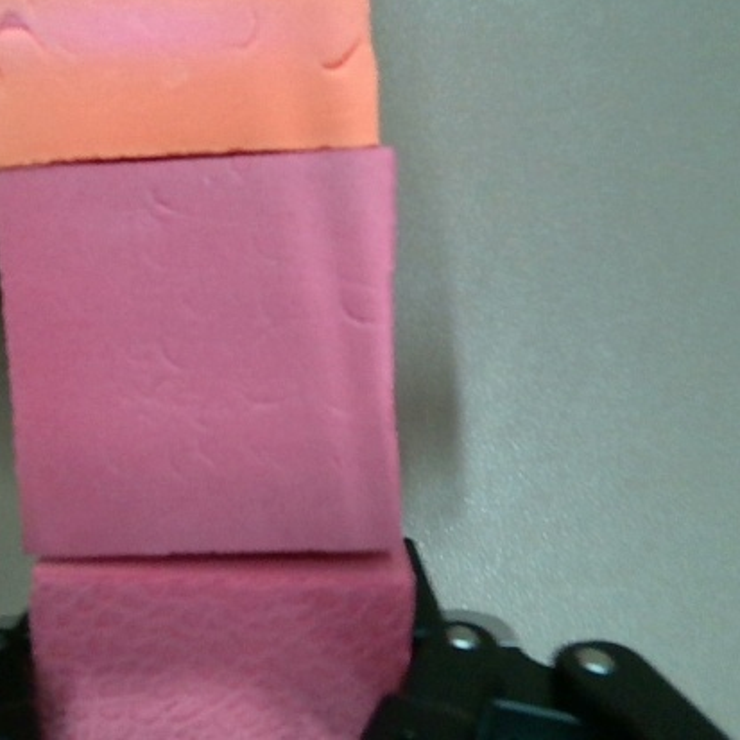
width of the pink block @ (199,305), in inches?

2.2in

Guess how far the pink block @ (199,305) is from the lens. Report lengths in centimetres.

9.8cm

